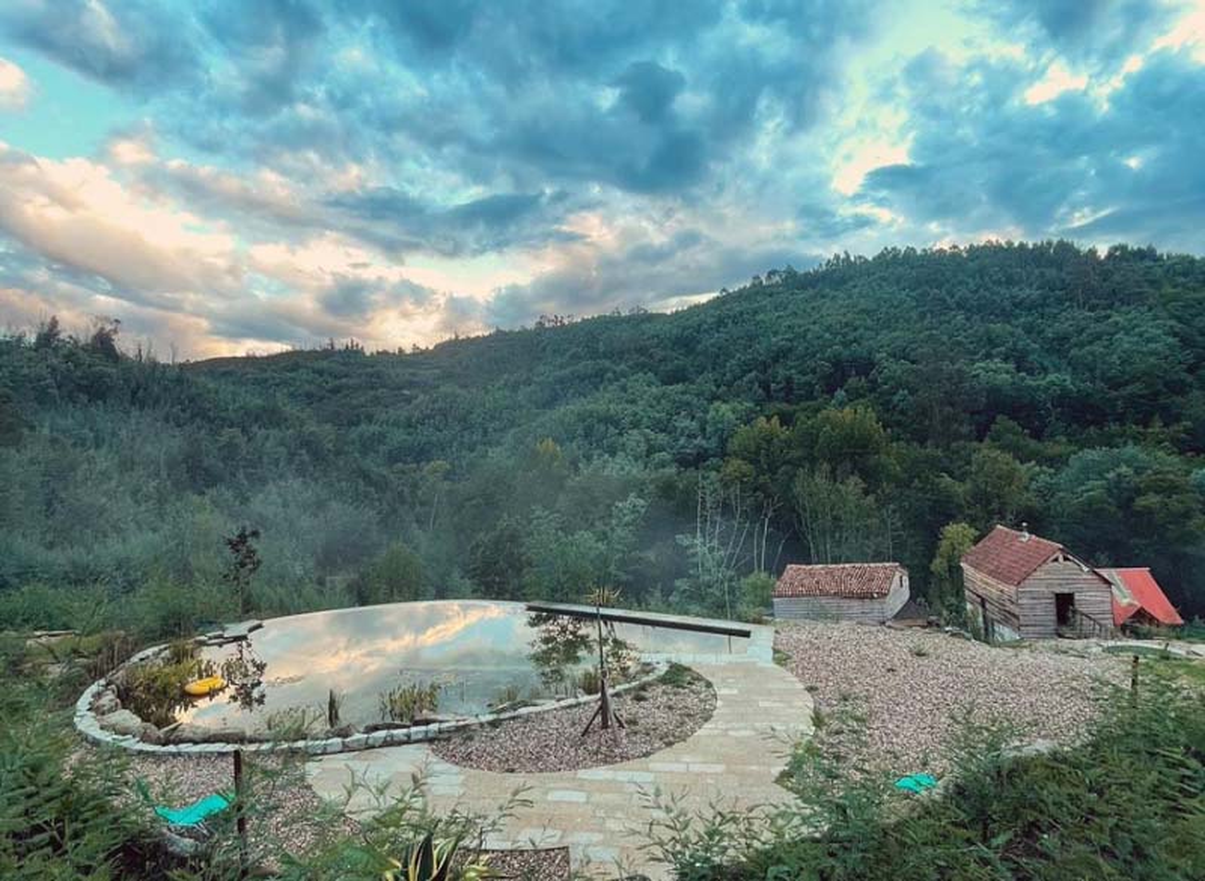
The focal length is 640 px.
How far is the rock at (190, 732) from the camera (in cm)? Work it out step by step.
Opposite edges: (166, 737), (208, 734)
Physical size ≈ 37.4 cm
Size in the image = sqrt((208 - 166)^2 + (737 - 734)^2) = 42 px
Distance from the camera = focal length * physical size / size in the image = 640 * 37.4 / 42 = 569.9 cm
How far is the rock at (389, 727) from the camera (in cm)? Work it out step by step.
Opposite edges: (363, 729), (410, 724)
Physical size ≈ 42.2 cm
Size in the image = sqrt((410 - 363)^2 + (729 - 724)^2) = 47 px
Distance from the camera = focal length * physical size / size in the image = 640 * 42.2 / 47 = 574.6 cm
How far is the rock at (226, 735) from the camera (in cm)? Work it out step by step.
Opposite edges: (206, 737), (247, 739)
Physical size ≈ 35.2 cm
Size in the image = sqrt((247 - 206)^2 + (739 - 737)^2) = 41 px
Distance from the camera = focal length * physical size / size in the image = 640 * 35.2 / 41 = 549.5 cm
